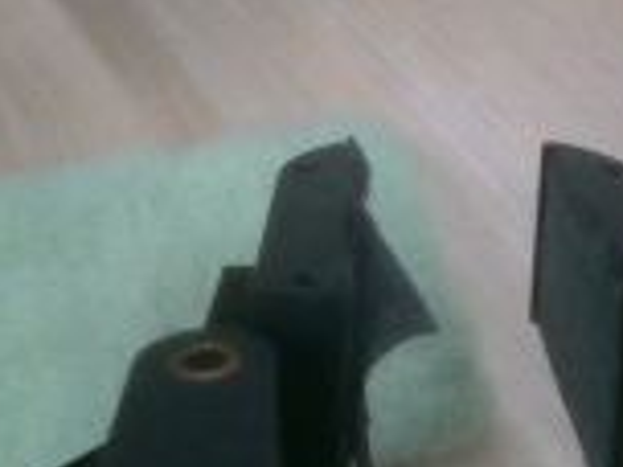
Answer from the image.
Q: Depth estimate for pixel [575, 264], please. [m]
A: Around 0.086 m
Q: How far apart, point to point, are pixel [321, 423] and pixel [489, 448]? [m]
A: Around 0.076 m
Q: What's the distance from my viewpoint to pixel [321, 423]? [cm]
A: Around 7.4 cm
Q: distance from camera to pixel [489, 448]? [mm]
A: Around 143 mm
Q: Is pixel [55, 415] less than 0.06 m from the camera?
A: Nope
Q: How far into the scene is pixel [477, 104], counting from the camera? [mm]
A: Around 166 mm
